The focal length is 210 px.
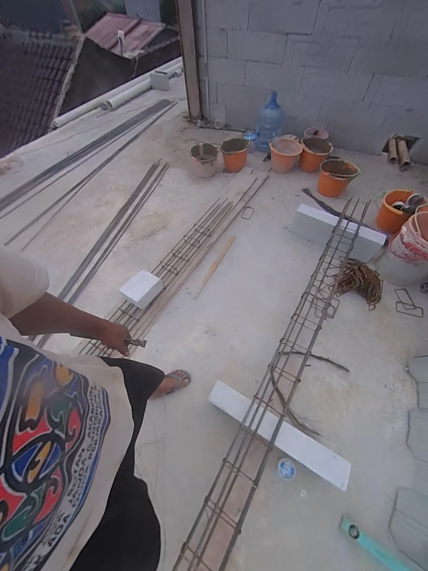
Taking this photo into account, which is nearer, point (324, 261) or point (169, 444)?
point (169, 444)

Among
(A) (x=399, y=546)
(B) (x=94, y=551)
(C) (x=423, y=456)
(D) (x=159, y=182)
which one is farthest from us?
(D) (x=159, y=182)

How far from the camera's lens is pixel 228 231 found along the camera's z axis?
1.935 m

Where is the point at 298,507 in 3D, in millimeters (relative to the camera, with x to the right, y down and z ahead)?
(392, 1027, 1010)

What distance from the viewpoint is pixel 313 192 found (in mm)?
2260

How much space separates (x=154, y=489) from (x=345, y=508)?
87.8 centimetres

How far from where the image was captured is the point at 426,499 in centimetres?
94.7

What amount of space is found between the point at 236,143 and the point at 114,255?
179.2 cm

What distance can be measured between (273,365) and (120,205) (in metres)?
2.389

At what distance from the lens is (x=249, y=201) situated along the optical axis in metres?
2.149

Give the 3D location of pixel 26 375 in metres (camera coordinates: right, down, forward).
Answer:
(-0.191, 0.090, 0.216)

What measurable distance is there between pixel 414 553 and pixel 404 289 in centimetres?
141.7

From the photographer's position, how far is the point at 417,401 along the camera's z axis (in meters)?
1.182

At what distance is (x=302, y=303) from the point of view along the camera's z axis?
4.102 ft

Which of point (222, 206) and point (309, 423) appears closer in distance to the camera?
point (309, 423)

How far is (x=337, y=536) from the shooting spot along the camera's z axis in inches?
37.45

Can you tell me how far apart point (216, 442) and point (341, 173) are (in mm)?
2392

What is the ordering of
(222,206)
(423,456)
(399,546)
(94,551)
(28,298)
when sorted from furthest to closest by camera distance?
(222,206) → (423,456) → (399,546) → (94,551) → (28,298)

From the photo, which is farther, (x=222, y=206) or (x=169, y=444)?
(x=222, y=206)

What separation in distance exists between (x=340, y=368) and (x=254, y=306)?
2.129ft

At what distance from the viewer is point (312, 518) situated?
98.8 centimetres

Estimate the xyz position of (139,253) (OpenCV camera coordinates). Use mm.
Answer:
(-667, -301, 1896)

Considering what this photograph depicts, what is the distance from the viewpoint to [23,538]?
216 mm
